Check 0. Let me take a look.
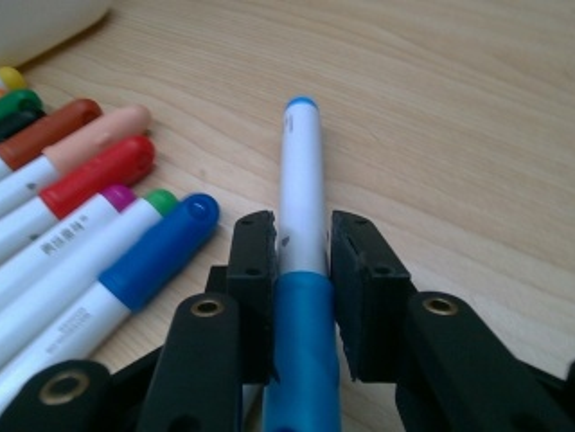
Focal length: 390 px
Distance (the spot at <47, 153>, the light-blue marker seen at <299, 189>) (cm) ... 11.1
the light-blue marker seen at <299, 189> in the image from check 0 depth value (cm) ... 11.9
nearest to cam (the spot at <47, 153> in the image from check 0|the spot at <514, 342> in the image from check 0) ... spot at <514, 342> in the image from check 0
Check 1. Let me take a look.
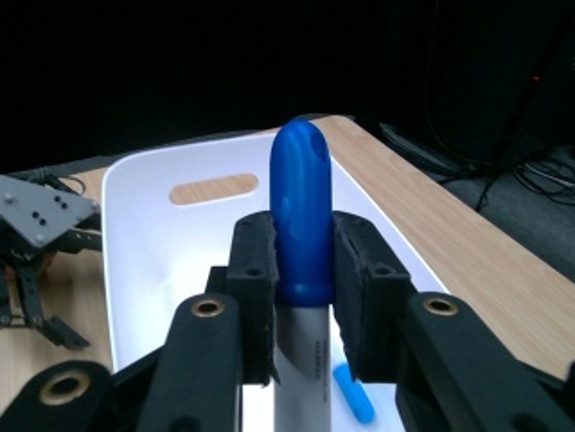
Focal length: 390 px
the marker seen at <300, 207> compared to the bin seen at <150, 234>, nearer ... marker
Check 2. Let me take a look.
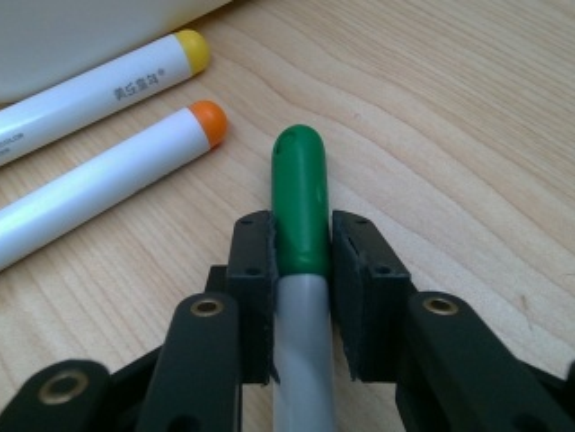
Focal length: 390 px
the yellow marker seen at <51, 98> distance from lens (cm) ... 11.8
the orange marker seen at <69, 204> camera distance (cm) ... 10.4
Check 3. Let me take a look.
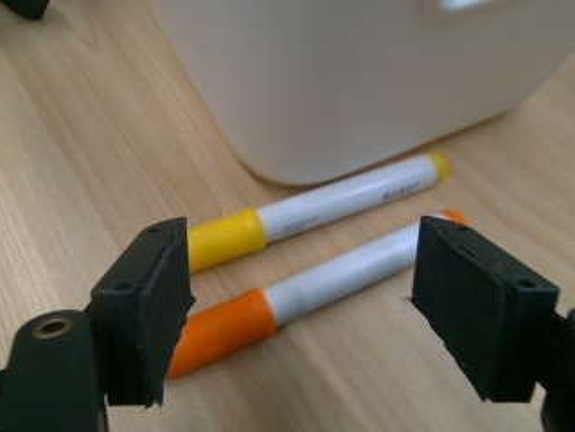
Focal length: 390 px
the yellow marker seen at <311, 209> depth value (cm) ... 15.5
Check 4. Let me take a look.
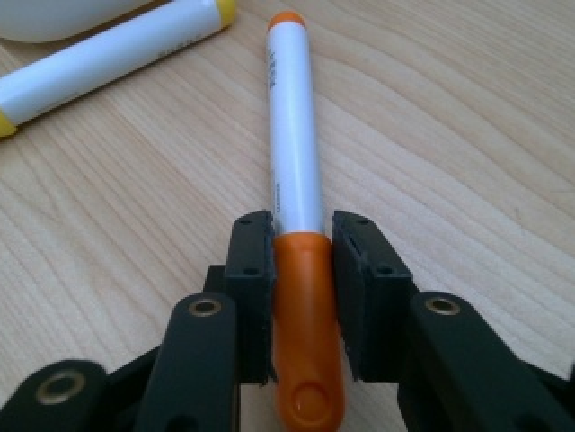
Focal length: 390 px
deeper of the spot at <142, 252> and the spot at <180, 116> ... spot at <180, 116>
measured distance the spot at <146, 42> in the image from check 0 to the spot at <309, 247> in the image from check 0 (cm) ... 19.5
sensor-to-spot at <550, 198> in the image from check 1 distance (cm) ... 169.1
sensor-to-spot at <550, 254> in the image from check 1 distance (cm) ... 143.7
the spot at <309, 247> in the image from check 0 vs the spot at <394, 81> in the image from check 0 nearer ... spot at <309, 247> in the image from check 0
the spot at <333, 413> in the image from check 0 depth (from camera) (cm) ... 7.2
